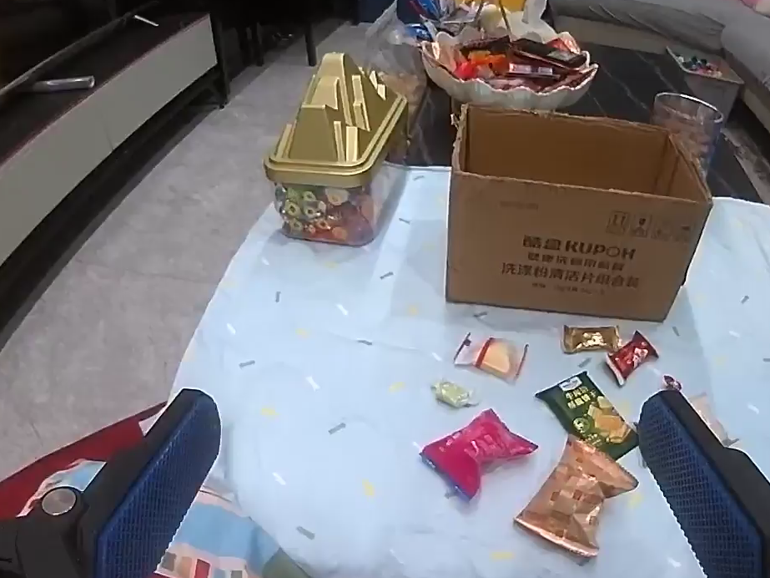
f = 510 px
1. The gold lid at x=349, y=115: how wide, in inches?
Roughly 4.1 inches.
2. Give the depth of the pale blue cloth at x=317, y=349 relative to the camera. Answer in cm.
Roughly 47.1 centimetres.
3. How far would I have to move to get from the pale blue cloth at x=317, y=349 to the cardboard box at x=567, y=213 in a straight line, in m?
Roughly 0.260 metres.
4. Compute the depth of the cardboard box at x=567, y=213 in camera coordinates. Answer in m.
Roughly 0.427 metres.
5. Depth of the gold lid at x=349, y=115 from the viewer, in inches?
Roughly 21.7 inches.
